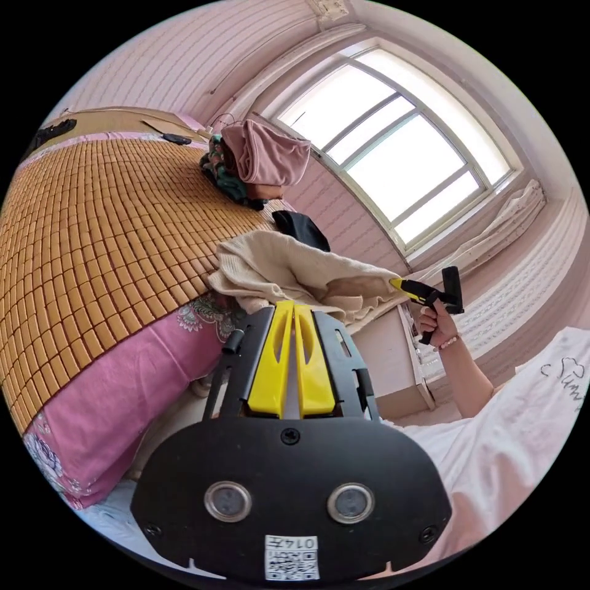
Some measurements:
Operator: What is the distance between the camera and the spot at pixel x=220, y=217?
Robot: roughly 48.9 centimetres
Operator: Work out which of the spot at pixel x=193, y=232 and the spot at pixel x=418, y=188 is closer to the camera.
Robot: the spot at pixel x=193, y=232
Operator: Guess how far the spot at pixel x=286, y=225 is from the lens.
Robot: roughly 71.4 centimetres
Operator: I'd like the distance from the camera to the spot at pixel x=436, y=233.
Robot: roughly 143.1 centimetres
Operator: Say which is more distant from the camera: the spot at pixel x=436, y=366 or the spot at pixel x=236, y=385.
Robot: the spot at pixel x=436, y=366
